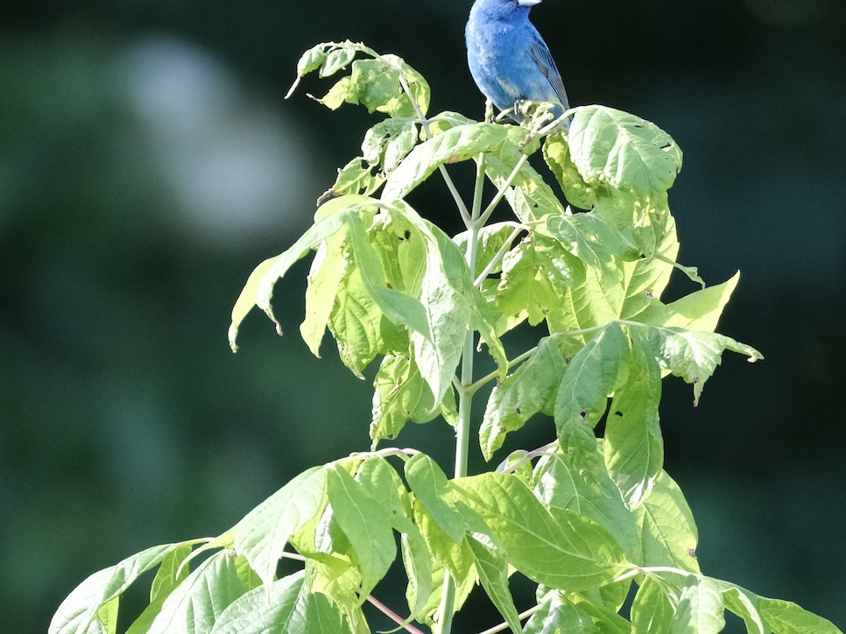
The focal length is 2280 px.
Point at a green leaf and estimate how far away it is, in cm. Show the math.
Position in the image: (539, 533)
Edges: (451, 482), (613, 577)
Span in the image = √((613 - 451)² + (577 - 482)²) = 188 px
True span ≈ 12.5 cm
Distance from the camera = focal length × true span / span in the image = 2280 × 12.5 / 188 = 151.6 cm
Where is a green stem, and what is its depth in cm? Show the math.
Position in the image: (440, 166)
Edges: (399, 75), (468, 224)
Span in the image = √((468 - 399)² + (224 - 75)²) = 164 px
True span ≈ 11.5 cm
Distance from the camera = focal length × true span / span in the image = 2280 × 11.5 / 164 = 159.9 cm
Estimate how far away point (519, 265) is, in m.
1.580
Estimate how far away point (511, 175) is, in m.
1.567
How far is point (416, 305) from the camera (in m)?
1.494
